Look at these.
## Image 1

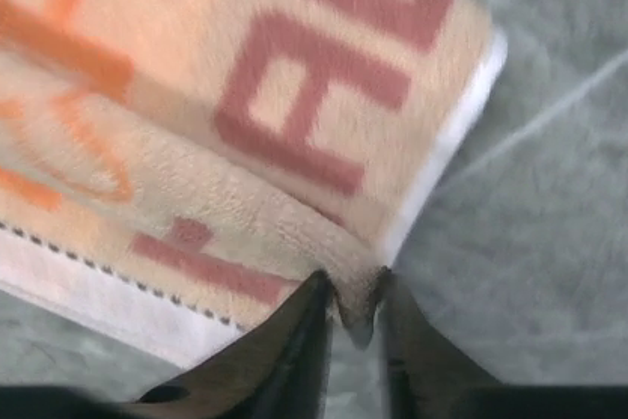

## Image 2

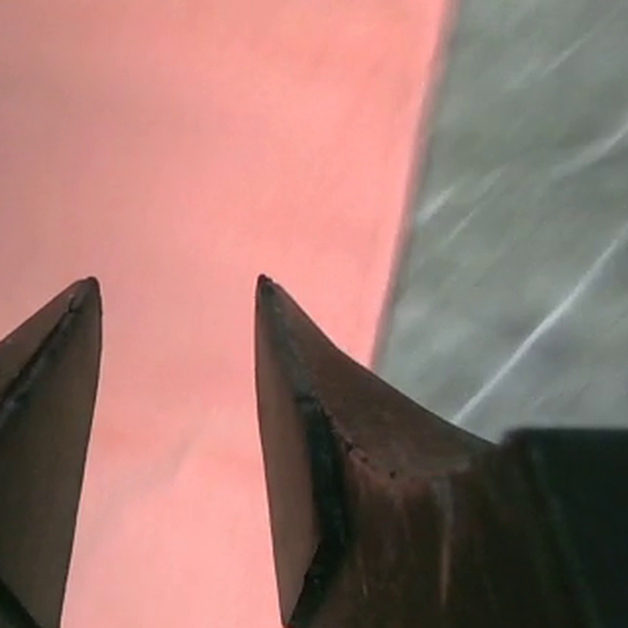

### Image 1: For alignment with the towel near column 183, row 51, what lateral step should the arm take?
4.1 cm to the left

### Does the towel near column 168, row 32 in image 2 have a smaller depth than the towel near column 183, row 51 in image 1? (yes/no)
no

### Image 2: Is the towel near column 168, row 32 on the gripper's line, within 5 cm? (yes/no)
no

